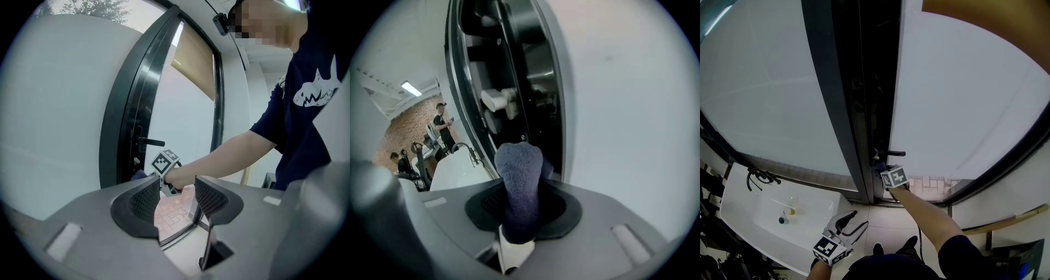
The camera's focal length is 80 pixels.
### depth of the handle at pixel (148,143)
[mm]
around 318 mm

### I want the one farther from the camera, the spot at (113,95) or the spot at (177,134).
the spot at (177,134)

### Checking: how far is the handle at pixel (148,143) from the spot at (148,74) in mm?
around 307 mm

